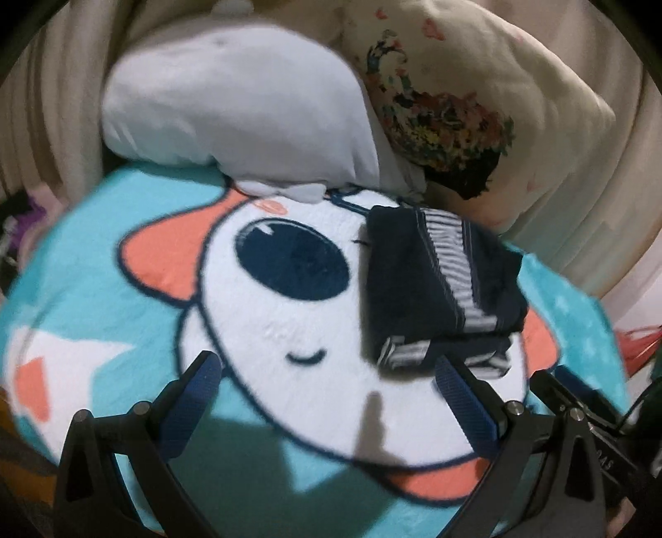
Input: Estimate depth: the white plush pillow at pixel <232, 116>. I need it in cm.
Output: 19.0
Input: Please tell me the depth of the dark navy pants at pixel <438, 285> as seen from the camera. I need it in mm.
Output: 175
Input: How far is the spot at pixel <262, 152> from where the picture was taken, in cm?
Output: 22.7
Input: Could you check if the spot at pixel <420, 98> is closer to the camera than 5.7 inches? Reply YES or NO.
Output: NO
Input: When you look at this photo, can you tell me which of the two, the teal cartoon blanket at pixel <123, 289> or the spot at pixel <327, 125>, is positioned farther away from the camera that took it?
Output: spot at pixel <327, 125>
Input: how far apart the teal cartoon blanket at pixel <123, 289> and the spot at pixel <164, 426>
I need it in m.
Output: 0.138
